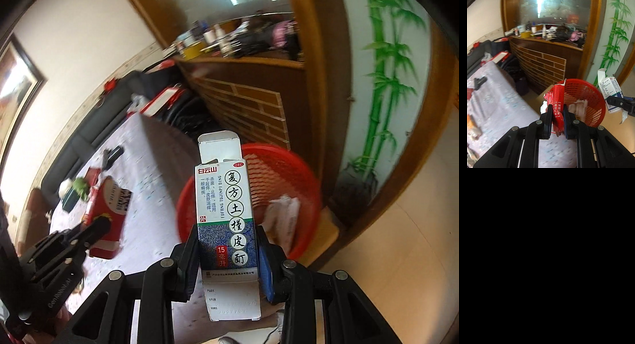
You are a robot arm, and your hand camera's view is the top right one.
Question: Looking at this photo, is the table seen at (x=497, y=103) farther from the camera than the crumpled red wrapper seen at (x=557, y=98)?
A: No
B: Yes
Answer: B

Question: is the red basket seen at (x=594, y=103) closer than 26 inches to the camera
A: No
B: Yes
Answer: B

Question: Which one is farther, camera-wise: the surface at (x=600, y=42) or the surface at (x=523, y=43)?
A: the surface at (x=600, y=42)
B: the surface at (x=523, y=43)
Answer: B

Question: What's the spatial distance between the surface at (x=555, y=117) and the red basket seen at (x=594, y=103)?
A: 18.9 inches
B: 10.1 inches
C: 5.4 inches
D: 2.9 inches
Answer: B

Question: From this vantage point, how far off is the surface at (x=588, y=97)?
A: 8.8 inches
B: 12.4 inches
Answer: B

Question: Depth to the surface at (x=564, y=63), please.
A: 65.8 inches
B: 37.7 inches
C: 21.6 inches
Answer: C

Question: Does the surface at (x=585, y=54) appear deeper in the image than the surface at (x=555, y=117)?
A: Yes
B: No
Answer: A

